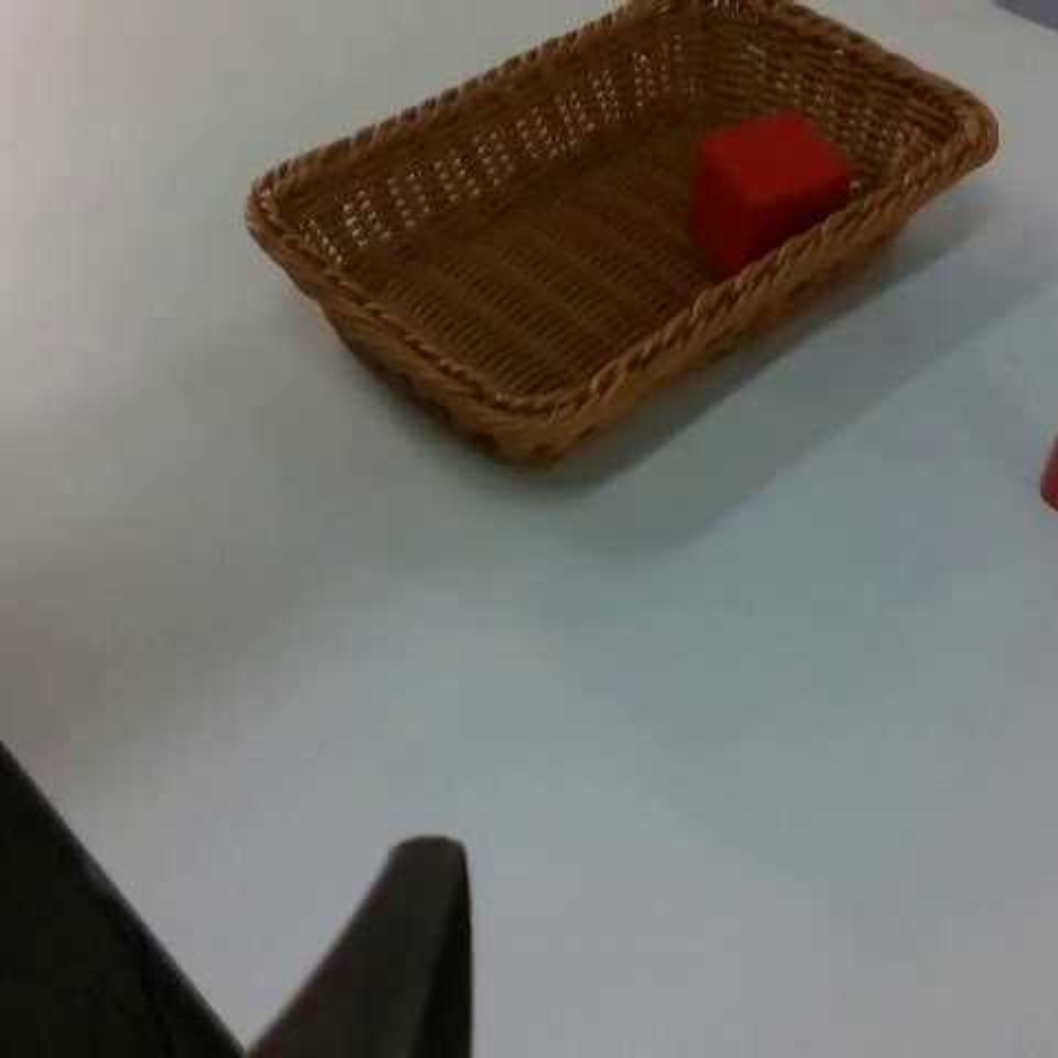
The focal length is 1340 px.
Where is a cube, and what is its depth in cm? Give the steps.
Position in the image: (770, 192)
Edge pixels: (688, 225), (827, 139)
Size in pixels = √((827 - 688)² + (225 - 139)²) = 163 px
Physical size ≈ 6.9 cm
Depth = focal length × physical size / size in pixels = 1340 × 6.9 / 163 = 56.7 cm
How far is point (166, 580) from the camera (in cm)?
50.5
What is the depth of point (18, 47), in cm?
77.2
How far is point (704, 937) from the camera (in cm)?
40.7
